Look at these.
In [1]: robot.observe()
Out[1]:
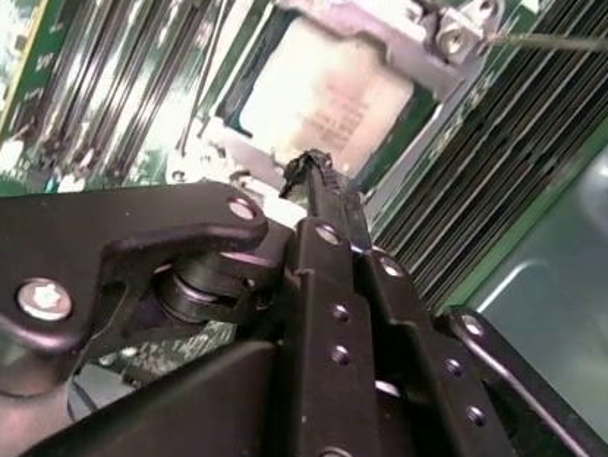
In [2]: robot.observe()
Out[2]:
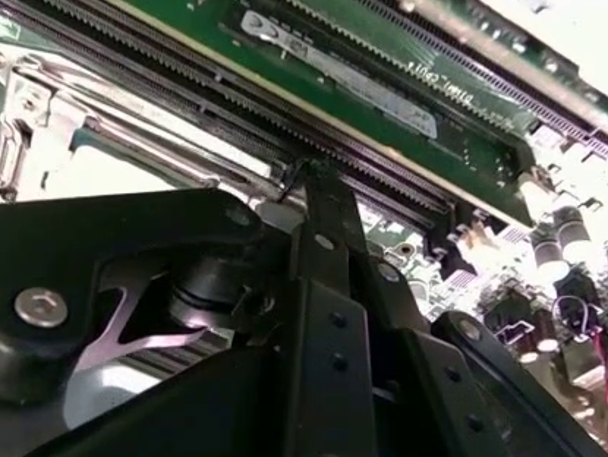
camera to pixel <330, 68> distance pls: 0.124m
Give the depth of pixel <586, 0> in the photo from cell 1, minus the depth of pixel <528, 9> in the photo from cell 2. 0.115m
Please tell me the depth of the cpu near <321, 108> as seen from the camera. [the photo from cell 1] 0.179m
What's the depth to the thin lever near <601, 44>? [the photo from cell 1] 0.134m
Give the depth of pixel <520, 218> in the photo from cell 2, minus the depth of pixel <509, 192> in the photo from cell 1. -0.077m
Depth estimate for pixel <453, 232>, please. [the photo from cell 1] 0.210m
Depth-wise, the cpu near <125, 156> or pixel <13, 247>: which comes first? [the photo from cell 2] pixel <13, 247>
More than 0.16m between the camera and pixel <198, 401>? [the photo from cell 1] no
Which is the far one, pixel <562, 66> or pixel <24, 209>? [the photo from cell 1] pixel <562, 66>
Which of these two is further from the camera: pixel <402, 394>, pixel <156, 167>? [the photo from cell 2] pixel <156, 167>
